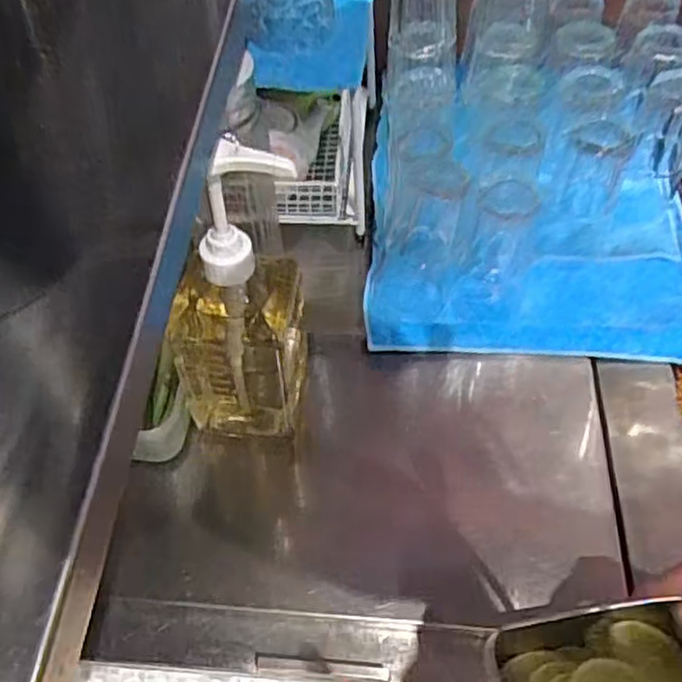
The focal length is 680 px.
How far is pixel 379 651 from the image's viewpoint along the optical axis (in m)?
0.528

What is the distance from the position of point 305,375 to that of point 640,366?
32.3 centimetres

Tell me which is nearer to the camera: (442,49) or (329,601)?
(329,601)

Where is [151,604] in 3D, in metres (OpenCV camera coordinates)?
(-0.158, 0.221, 0.539)

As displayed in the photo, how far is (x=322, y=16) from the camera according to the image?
2.158ft

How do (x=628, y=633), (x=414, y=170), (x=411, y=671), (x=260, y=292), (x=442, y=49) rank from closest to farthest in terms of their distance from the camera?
1. (x=628, y=633)
2. (x=411, y=671)
3. (x=260, y=292)
4. (x=414, y=170)
5. (x=442, y=49)

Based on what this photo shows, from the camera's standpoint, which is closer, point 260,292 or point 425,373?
point 260,292

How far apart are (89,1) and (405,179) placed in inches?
11.57

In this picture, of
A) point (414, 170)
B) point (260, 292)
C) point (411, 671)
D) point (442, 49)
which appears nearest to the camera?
point (411, 671)

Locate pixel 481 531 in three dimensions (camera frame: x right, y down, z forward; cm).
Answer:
(12.1, 16.5, 57.5)

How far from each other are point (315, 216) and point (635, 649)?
531 millimetres

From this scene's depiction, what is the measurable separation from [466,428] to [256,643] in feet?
0.898

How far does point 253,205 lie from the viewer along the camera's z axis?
761mm

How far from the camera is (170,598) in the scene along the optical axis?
0.541 metres

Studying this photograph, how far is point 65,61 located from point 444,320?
1.313ft

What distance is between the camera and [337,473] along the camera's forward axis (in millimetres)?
610

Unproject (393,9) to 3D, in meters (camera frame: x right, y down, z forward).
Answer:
(0.053, -0.340, 0.773)

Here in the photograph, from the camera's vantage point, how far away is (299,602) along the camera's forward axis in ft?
1.755

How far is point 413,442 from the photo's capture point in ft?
2.082

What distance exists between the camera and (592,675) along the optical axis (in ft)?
1.266

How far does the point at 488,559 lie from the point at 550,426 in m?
0.151

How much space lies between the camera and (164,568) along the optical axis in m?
0.560

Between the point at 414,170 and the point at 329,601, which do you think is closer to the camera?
the point at 329,601
